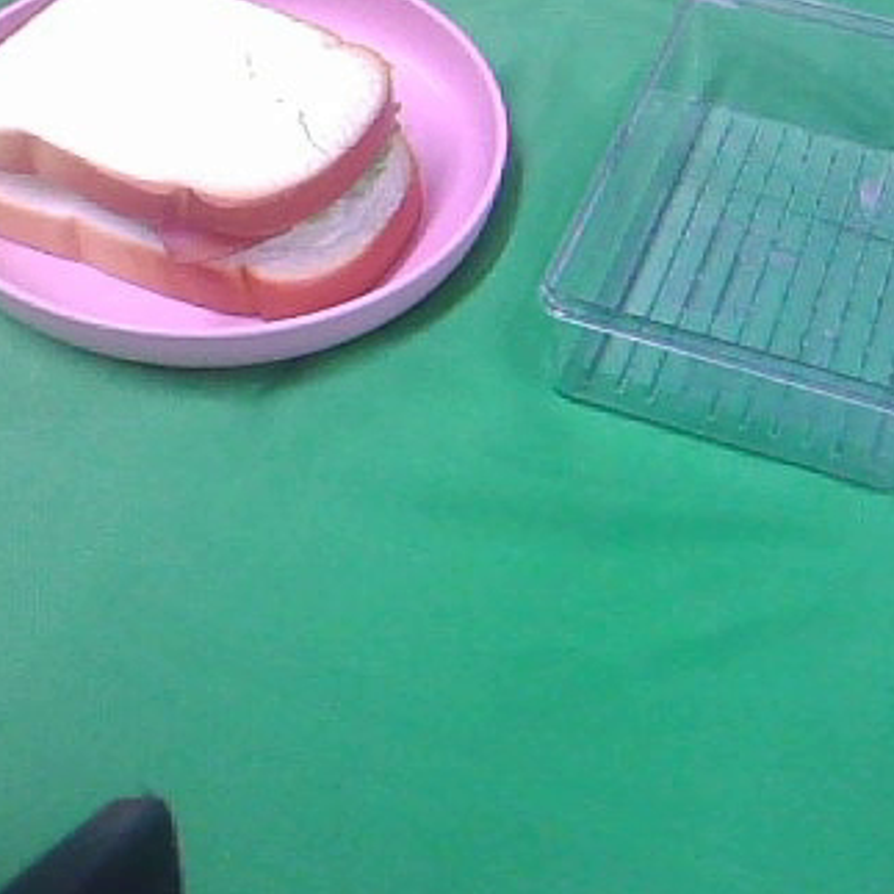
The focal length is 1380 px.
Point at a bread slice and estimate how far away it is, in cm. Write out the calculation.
Location: (214, 117)
Endpoints: (7, 40), (351, 184)
Size in the image = sqrt((351 - 7)^2 + (184 - 40)^2) = 373 px
True size ≈ 12.6 cm
Depth = focal length * true size / size in the image = 1380 * 12.6 / 373 = 46.6 cm
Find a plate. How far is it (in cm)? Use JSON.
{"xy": [455, 112], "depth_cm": 52.2}
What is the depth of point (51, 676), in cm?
39.0
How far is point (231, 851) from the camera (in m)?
0.363
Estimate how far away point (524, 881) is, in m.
0.362
